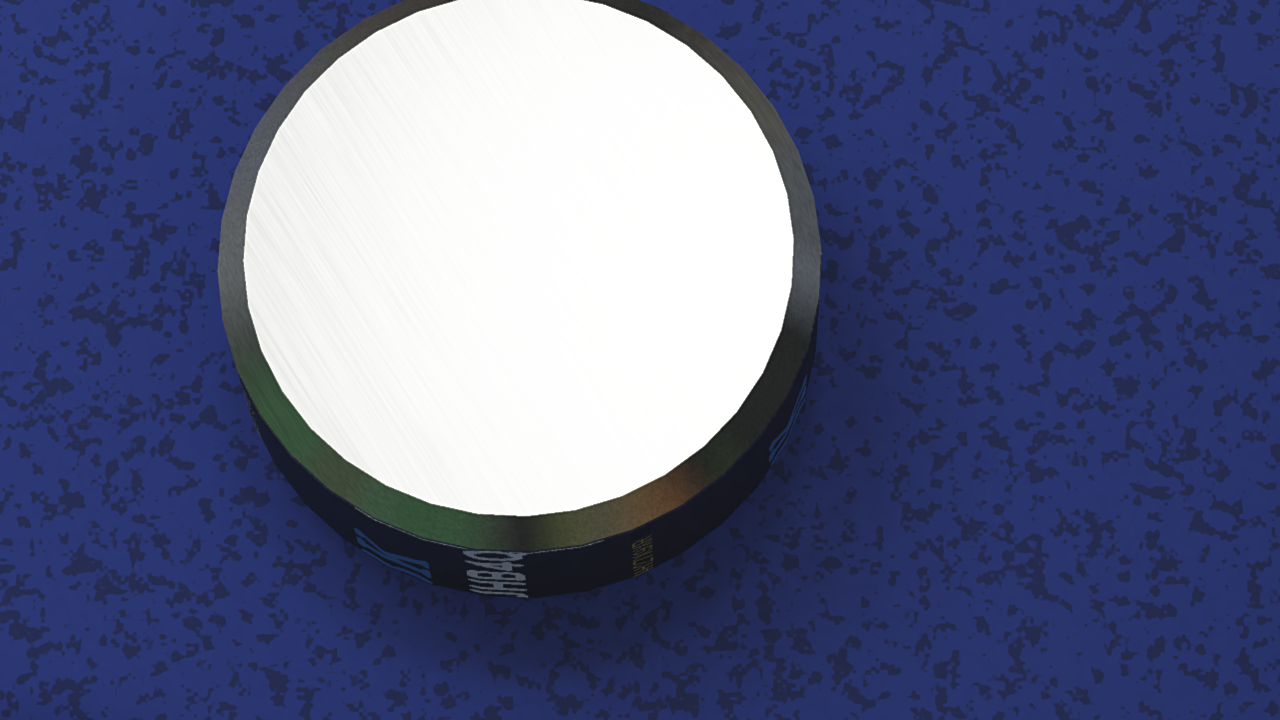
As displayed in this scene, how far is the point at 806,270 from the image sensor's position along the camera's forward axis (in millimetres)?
702

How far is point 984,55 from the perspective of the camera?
74.6cm

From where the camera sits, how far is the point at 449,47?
710 millimetres

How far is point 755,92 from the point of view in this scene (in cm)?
71.1

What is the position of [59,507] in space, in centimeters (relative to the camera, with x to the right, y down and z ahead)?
(-8.4, 2.1, 72.8)

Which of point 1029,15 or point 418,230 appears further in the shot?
point 1029,15

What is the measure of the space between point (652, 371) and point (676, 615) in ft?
0.14

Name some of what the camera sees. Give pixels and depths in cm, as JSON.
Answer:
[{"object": "can", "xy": [522, 289], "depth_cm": 70.0}]

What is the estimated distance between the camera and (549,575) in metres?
0.71

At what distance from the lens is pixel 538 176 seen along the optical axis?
70.5 cm

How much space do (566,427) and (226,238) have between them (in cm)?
5.6

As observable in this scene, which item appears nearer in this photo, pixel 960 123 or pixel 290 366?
pixel 290 366

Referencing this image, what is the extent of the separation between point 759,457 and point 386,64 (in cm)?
7.7

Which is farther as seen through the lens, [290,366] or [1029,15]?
[1029,15]

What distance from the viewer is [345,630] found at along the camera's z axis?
72.2 cm

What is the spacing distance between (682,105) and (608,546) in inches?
2.50

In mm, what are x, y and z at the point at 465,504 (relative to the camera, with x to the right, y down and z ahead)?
(-24, 20, 691)

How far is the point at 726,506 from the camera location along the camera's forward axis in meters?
0.71
